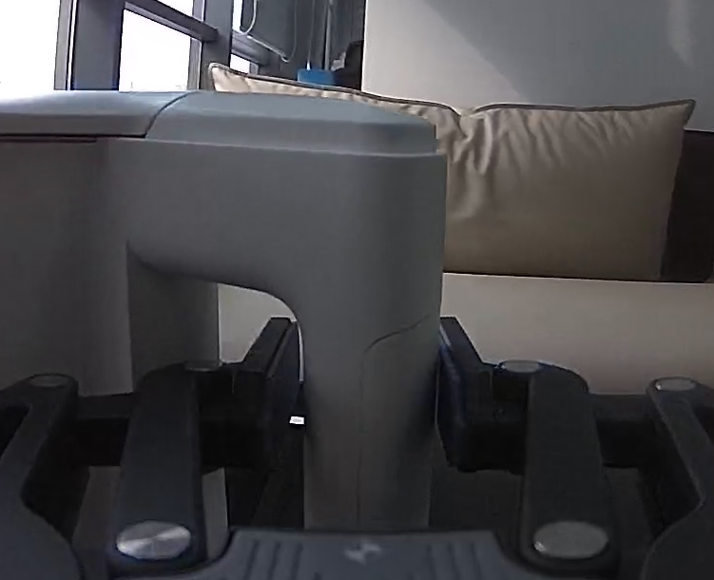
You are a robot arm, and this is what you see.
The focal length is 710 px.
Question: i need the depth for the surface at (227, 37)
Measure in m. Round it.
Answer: About 3.9 m from the camera.

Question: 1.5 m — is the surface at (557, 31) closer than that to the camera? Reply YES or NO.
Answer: NO.

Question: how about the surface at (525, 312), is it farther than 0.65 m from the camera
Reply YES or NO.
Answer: YES.

